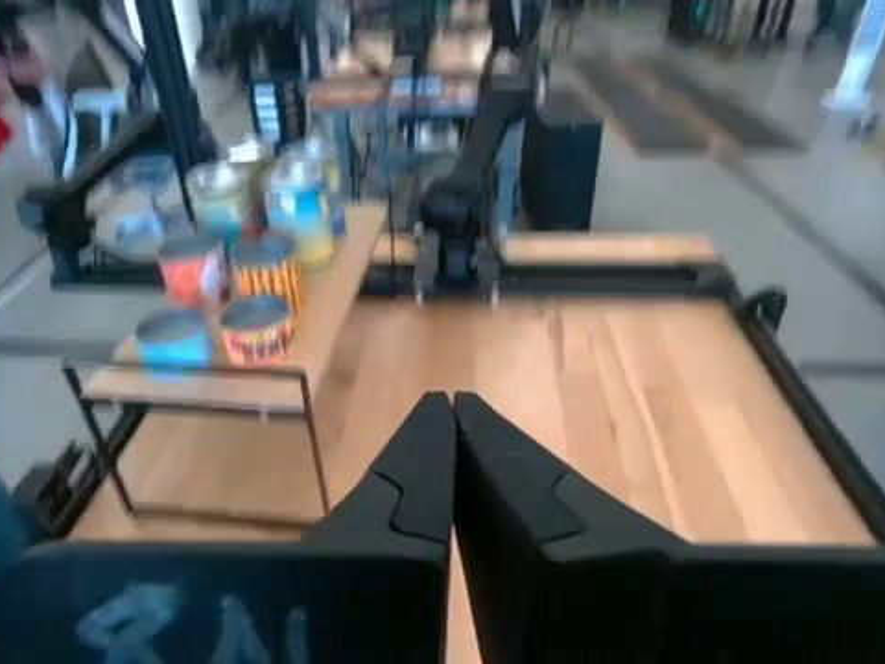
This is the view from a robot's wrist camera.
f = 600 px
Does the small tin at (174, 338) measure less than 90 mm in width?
Yes
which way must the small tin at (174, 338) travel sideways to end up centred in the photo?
Right
